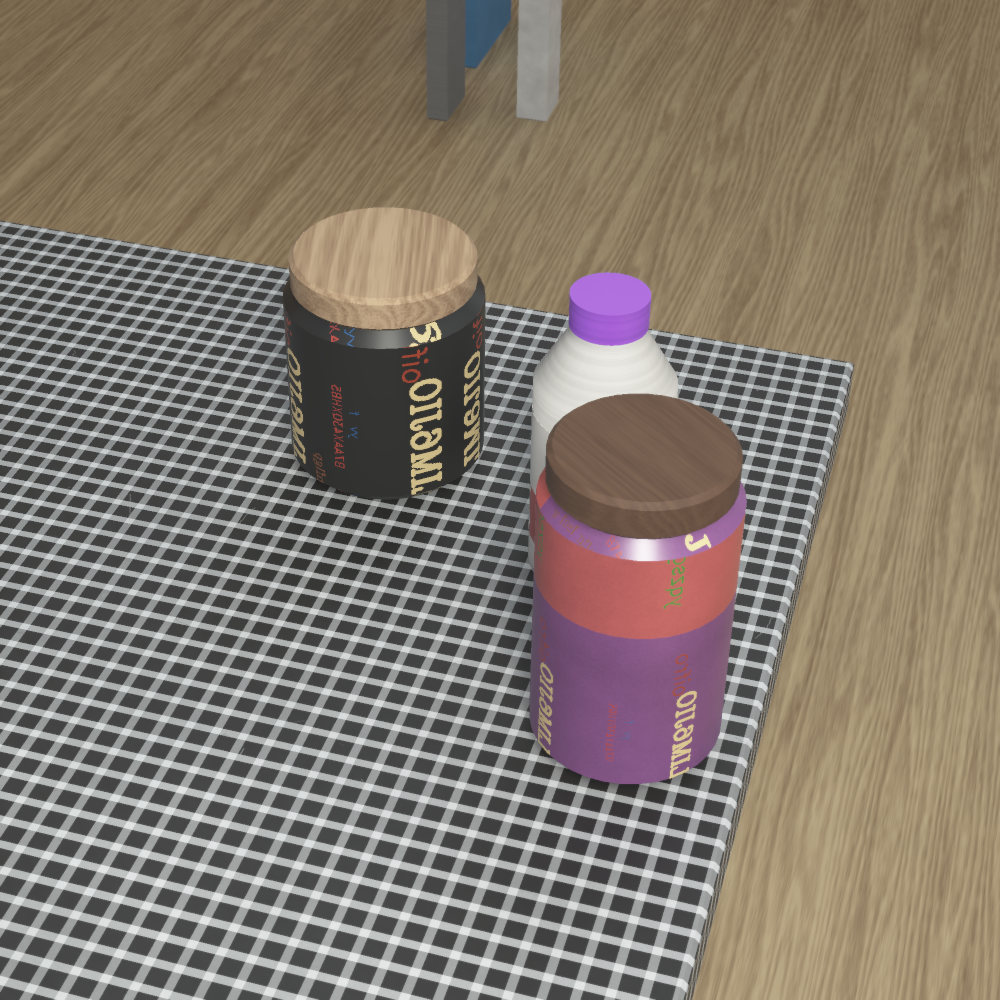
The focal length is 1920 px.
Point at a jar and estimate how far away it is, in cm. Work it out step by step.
Location: (634, 586)
Opposite edges: (630, 783), (645, 394)
Size in the image = √((645 − 630)² + (783 − 394)²) = 389 px
True size ≈ 13.7 cm
Distance = focal length × true size / size in the image = 1920 × 13.7 / 389 = 67.6 cm
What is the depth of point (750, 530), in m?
0.797
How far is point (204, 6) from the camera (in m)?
3.197
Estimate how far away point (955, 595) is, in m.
2.022
